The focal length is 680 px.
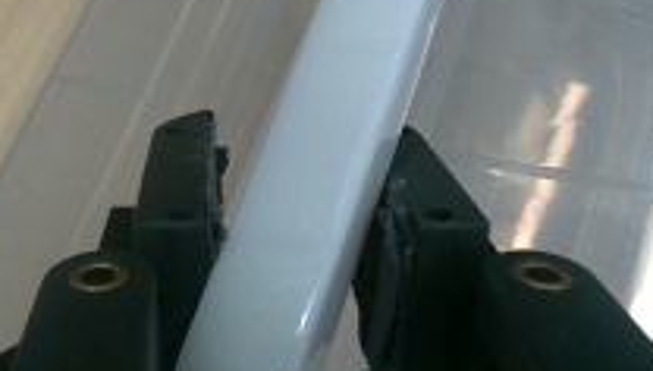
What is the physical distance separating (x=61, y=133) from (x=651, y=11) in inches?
12.88

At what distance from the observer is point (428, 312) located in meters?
0.09

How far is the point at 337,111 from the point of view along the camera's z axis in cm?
9.5

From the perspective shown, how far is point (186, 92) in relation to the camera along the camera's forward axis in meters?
0.35

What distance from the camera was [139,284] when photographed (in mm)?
73

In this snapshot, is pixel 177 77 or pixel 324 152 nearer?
pixel 324 152

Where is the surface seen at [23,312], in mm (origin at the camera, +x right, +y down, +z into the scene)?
(-142, 60, 303)

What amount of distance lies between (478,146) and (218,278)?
294 mm

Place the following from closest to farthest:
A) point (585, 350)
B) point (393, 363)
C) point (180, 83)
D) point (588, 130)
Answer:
point (585, 350), point (393, 363), point (180, 83), point (588, 130)

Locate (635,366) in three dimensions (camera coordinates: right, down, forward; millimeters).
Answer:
(28, 16, 67)

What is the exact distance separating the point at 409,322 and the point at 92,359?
0.131ft

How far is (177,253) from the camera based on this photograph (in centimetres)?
8.4

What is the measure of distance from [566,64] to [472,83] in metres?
0.05

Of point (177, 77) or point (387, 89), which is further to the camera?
point (177, 77)

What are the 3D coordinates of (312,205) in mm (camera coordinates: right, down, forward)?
(-2, 3, 90)

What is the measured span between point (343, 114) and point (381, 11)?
0.02 m

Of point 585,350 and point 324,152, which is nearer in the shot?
point 585,350

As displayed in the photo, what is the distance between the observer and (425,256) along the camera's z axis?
0.275 ft

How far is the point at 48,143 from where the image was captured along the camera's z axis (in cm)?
32.7

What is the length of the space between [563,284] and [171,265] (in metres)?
0.05

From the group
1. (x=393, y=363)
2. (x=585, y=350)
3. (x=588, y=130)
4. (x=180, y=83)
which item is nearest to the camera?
(x=585, y=350)

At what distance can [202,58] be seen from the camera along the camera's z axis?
0.35 meters

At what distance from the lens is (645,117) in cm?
38.2
